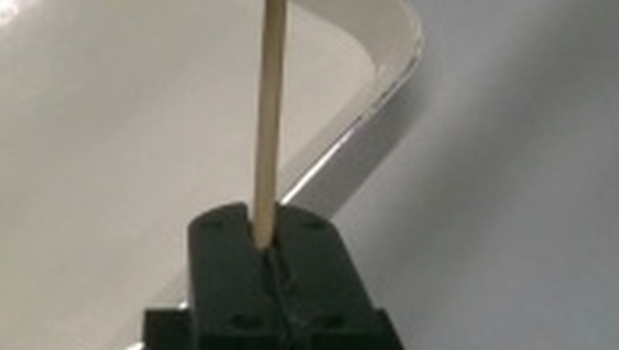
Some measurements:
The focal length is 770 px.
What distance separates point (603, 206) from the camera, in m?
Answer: It's 0.207 meters away.
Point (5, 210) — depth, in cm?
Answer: Looks like 17.8 centimeters.
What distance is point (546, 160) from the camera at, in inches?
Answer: Approximately 8.4 inches.
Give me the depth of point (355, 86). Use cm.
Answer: Somewhere near 21.8 centimeters.
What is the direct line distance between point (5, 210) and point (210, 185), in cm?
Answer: Just about 5.1 centimeters.
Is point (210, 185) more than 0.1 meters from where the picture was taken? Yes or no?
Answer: yes
